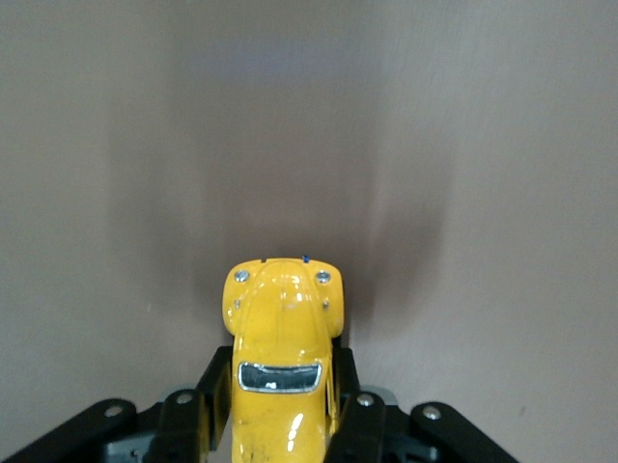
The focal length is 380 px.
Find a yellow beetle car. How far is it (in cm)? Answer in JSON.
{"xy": [282, 303], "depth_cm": 13.5}
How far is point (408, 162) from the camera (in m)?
0.143
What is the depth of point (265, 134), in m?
0.147
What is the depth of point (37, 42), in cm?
15.3
